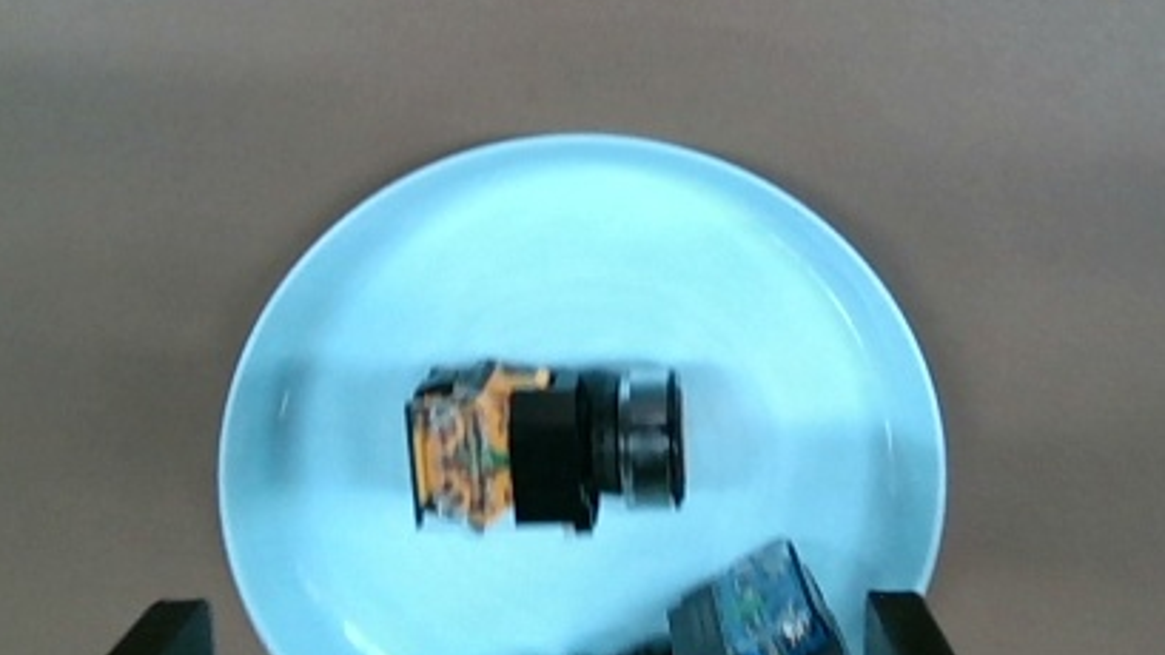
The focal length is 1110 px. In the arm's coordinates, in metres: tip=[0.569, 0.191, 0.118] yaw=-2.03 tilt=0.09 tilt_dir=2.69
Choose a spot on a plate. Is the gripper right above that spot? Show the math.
Plate: at (616, 252)
Where the gripper would land: (573, 370)
Gap right in the image ~ 0.011 m
Gap up in the image ~ 0.025 m
Image right, in the arm's axes = (cos(yaw), sin(yaw)) = (cos(-2.03), sin(-2.03)) = (-0.443, -0.896)
Image up, in the arm's axes = (-sin(yaw), cos(yaw)) = (0.896, -0.443)
Move = gap right * image right + gap up * image up = 0.011 * (-0.443, -0.896) + 0.025 * (0.896, -0.443) = (0.018, -0.021) m
Goal = tip + move = (0.569, 0.191) + (0.018, -0.021) = (0.587, 0.170) m
Distance to move = sqrt(0.018**2 + (-0.021)**2) = 0.028 m
Lined up (within 0.02 m)? 0.028 >= 0.02, so no
